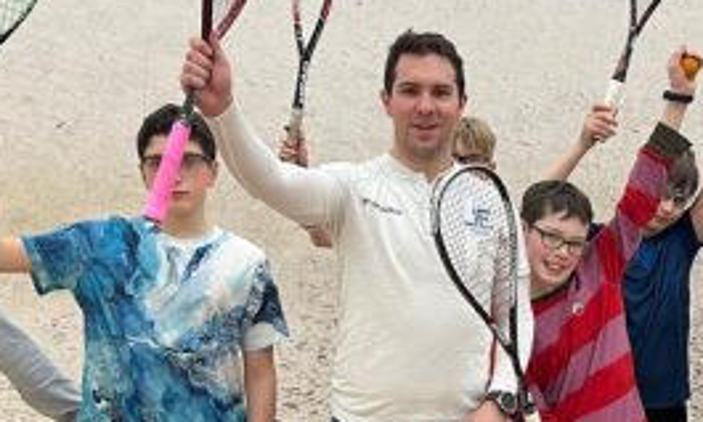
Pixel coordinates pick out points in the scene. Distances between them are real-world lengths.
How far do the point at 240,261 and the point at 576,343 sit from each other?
0.60 metres

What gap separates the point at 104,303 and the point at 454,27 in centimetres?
232

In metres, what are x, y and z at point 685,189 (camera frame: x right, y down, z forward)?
(0.67, -0.05, 2.10)

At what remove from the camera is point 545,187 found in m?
1.80

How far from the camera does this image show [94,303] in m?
1.91

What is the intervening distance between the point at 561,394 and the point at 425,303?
0.33 metres

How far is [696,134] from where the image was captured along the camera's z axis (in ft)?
12.7

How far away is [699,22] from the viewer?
3.85m

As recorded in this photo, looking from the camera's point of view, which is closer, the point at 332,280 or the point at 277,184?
the point at 277,184

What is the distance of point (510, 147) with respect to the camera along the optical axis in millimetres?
3919

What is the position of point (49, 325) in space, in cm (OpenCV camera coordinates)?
(-109, 42, 413)

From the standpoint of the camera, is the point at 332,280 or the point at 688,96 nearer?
the point at 688,96

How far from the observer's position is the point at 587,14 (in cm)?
388

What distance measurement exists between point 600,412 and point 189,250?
76 cm

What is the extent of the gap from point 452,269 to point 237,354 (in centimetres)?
51

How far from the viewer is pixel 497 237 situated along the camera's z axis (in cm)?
165

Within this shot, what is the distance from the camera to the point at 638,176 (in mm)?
1755

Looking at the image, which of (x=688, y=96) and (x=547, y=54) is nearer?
(x=688, y=96)

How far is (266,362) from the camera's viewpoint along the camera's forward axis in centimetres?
194

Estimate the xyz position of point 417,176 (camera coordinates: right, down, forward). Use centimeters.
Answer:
(11, -5, 170)

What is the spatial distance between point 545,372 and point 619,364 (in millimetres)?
132
